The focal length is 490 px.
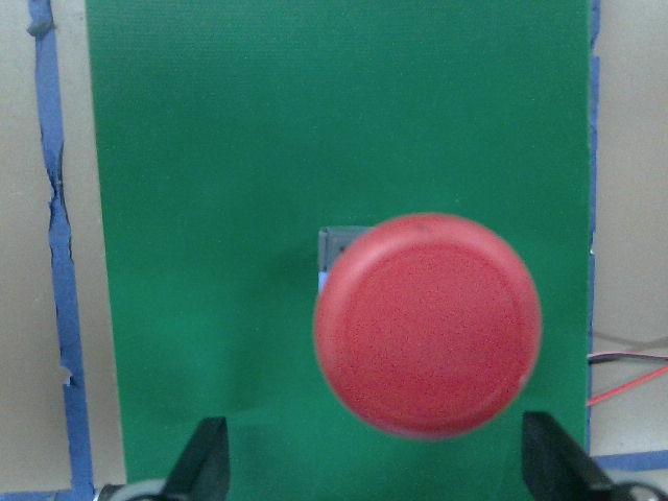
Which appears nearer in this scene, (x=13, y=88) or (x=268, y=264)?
(x=268, y=264)

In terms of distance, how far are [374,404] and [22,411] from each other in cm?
18.3

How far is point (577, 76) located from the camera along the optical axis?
0.483ft

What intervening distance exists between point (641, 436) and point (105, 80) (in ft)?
0.901

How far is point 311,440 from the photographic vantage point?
0.155m

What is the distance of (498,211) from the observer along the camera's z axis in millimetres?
150

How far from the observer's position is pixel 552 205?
150mm

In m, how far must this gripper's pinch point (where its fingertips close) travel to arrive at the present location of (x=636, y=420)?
0.156

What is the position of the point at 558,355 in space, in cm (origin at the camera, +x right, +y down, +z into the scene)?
(7.1, 3.3, 15.4)

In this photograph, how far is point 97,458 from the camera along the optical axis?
0.225 m

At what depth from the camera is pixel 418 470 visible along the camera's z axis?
0.518 ft

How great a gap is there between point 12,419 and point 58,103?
5.71 inches

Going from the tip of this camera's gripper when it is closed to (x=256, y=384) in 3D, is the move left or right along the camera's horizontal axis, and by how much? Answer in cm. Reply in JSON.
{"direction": "left", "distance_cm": 3.7}

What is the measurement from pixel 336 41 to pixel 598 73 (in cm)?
14.1

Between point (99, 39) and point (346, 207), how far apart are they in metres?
0.086

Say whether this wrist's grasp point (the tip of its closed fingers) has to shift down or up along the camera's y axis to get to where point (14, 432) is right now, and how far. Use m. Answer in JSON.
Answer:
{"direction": "down", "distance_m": 0.027}

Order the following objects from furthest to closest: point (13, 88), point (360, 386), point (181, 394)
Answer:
point (13, 88)
point (181, 394)
point (360, 386)

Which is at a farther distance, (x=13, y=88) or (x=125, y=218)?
(x=13, y=88)

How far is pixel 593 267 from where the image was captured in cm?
22.8

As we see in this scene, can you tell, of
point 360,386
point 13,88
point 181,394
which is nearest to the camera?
point 360,386

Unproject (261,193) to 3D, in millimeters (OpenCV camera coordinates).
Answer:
(-23, -17, 146)

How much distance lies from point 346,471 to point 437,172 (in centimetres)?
10.0

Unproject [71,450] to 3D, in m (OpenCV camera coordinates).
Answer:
(-0.123, 0.093, 0.224)

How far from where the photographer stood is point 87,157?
21.3 centimetres

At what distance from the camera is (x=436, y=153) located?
0.148m

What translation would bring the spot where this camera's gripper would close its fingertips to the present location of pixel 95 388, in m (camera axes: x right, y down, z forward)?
(-0.122, 0.006, 0.062)
